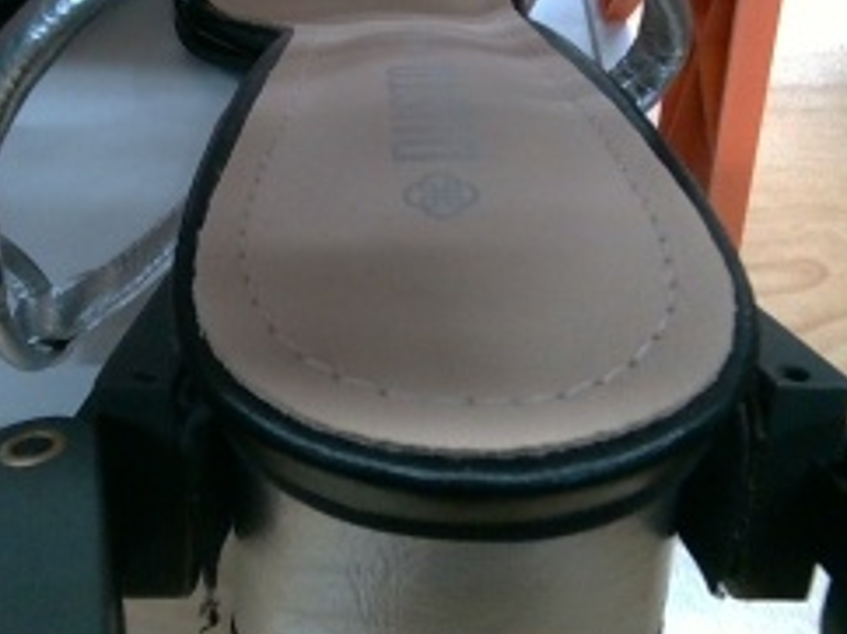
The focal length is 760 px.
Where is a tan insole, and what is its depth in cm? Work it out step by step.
Position in the image: (467, 288)
Opposite edges: (211, 201), (687, 201)
Size in the image = 687 - 211 = 476 px
True size ~ 4.2 cm
Depth = focal length * true size / size in the image = 760 * 4.2 / 476 = 6.7 cm
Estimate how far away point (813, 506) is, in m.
0.065
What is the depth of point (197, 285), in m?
0.062
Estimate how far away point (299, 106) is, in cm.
7.7
